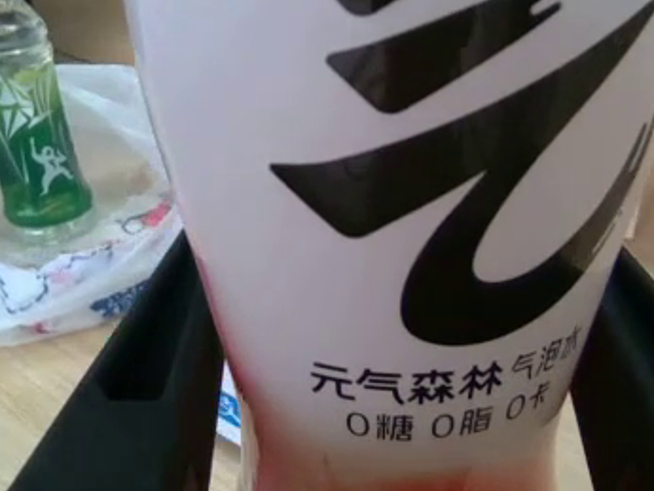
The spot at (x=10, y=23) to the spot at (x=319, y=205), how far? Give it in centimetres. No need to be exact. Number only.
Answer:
48
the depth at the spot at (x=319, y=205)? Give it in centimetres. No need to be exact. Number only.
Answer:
6
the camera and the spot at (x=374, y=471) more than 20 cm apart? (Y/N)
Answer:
N
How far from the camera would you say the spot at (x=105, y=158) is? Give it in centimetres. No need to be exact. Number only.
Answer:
61
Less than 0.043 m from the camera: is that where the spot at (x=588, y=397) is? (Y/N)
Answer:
N
